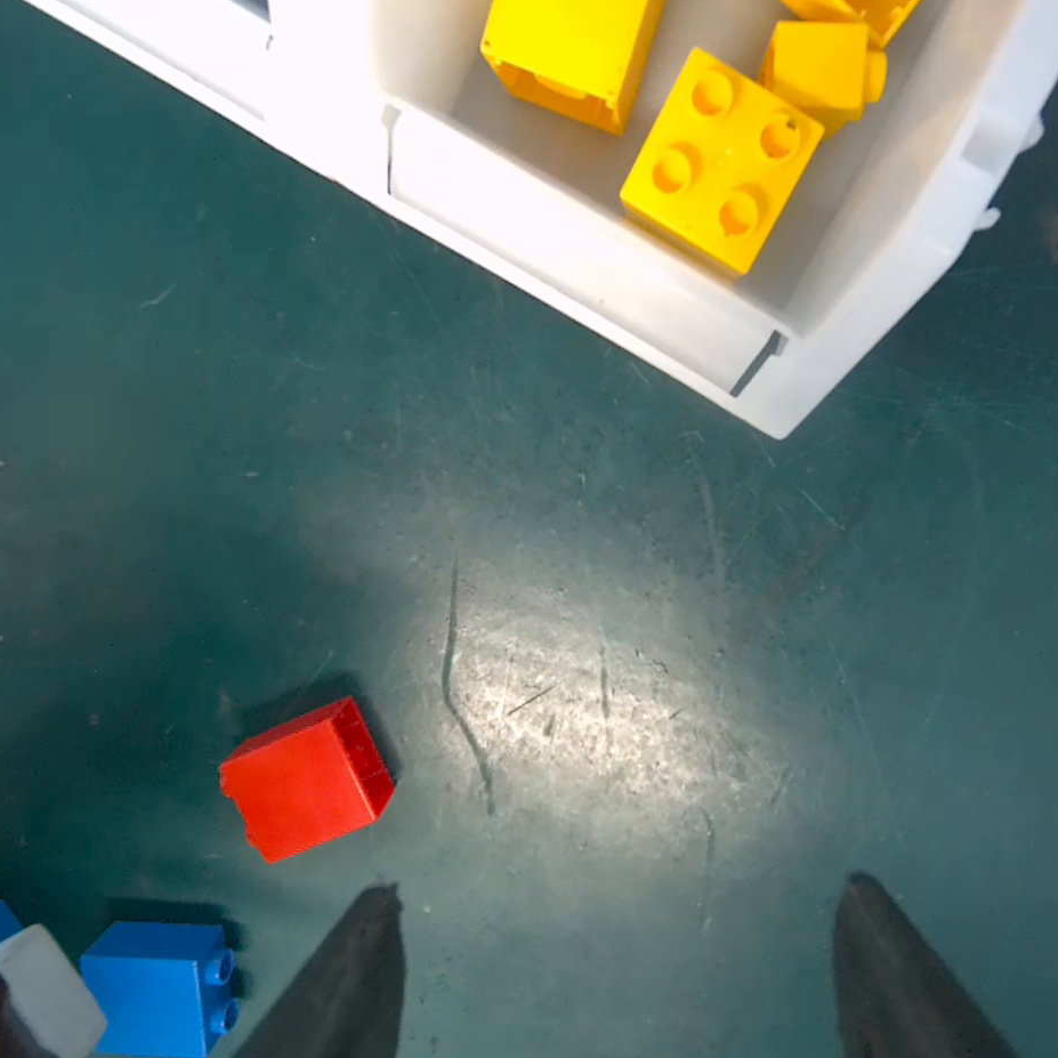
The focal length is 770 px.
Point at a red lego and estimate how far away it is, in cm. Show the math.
Position in the image: (307, 781)
Edges: (238, 811), (380, 750)
Size in pixels = √((380 - 238)² + (811 - 750)²) = 155 px
Actual size ≈ 4.4 cm
Depth = focal length · actual size / size in pixels = 770 · 4.4 / 155 = 21.9 cm
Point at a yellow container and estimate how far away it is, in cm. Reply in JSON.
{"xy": [922, 248], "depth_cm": 12.9}
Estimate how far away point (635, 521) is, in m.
0.218
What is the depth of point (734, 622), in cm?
22.1
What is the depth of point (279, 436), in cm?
22.1
